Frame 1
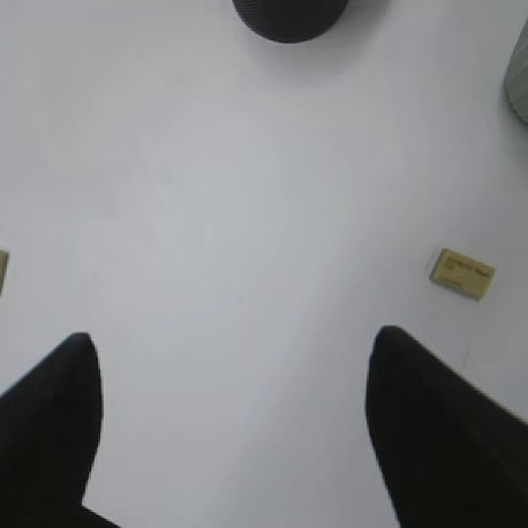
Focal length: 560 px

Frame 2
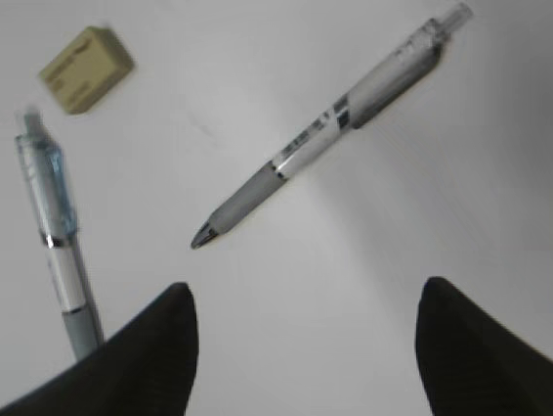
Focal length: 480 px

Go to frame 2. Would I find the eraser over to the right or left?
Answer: left
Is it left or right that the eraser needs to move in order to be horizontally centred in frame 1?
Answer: left
